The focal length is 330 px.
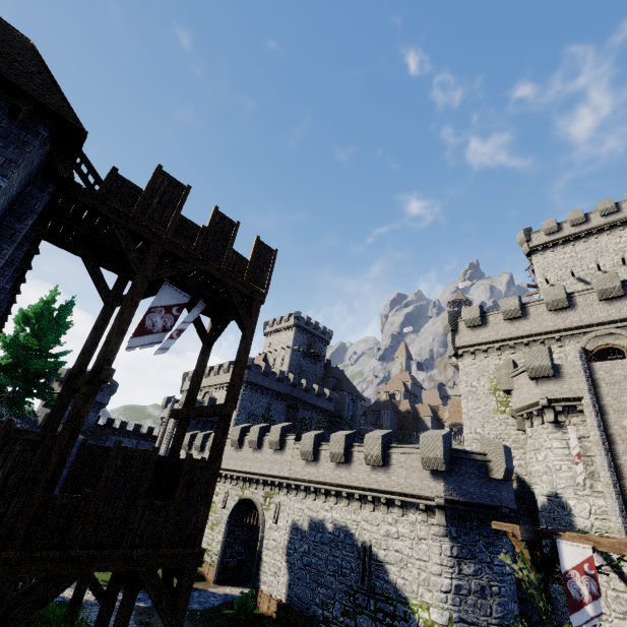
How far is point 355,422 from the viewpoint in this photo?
208 ft

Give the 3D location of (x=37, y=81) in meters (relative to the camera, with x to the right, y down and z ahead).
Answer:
(-5.84, -4.89, 6.95)

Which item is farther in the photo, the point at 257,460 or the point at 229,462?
the point at 229,462

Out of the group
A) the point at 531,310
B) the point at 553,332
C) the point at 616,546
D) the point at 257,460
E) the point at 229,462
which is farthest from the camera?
the point at 229,462

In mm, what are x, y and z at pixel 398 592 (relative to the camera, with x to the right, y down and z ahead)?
(4519, 14820, 17138)

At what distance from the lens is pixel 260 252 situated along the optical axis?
12822 millimetres

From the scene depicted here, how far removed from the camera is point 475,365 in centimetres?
2684

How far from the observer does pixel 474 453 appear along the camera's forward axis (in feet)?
59.7

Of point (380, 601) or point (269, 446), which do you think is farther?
point (269, 446)

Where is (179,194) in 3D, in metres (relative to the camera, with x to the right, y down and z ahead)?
(-4.43, -3.92, 10.78)

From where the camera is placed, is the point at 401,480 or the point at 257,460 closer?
the point at 401,480

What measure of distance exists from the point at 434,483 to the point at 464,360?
42.1 ft

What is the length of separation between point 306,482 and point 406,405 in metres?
50.6

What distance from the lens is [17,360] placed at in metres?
24.9

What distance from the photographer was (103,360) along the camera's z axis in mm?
8120

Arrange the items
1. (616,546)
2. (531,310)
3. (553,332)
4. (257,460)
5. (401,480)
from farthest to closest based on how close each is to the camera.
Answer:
(257,460) → (531,310) → (553,332) → (401,480) → (616,546)

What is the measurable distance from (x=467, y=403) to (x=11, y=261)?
92.4 feet

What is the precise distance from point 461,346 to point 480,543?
1503cm

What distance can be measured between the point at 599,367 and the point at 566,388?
2123 millimetres

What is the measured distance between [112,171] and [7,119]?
299 cm

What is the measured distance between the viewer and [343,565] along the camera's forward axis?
19.8 m

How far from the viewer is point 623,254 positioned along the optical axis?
3205 centimetres

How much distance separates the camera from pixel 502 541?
56.2 ft
